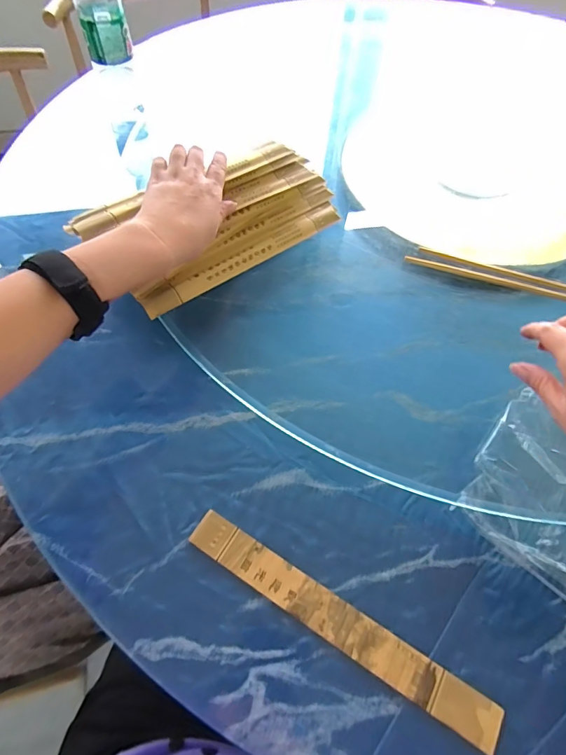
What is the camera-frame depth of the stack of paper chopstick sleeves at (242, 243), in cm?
46.5
